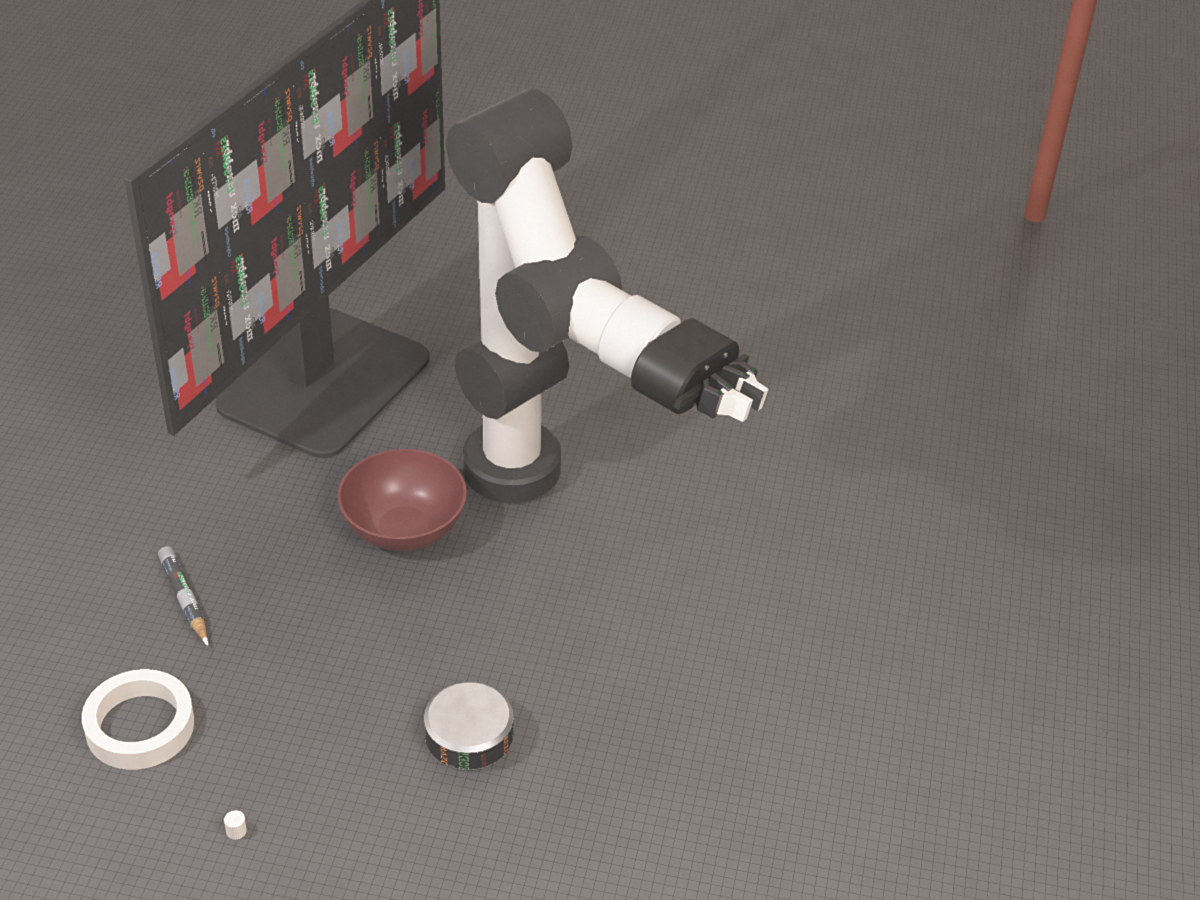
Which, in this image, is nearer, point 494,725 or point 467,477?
point 494,725

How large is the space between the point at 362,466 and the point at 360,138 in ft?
1.176

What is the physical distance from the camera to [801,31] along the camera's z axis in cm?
279.0

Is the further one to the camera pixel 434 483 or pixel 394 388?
pixel 394 388

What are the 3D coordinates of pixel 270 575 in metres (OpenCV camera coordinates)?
(-0.344, 0.131, 1.958)

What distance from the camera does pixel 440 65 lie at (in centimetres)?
214.4

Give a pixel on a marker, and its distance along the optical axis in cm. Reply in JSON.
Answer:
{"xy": [183, 591], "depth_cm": 191.6}

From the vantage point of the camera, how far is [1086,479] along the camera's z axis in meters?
2.103

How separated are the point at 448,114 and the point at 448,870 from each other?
4.053 feet

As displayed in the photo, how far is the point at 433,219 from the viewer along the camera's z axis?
2.420 m

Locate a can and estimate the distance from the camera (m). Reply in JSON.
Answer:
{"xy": [468, 726], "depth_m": 1.777}

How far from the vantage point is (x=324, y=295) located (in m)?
2.100

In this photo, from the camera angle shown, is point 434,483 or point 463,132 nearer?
point 463,132

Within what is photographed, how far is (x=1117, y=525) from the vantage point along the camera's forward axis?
205.1 centimetres

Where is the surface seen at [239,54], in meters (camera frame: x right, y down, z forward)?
(-0.517, -0.568, 2.695)

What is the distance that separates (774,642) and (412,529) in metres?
0.405

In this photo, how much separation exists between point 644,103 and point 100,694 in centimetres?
122.6

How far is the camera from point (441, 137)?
7.245ft

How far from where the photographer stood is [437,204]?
244.5 cm
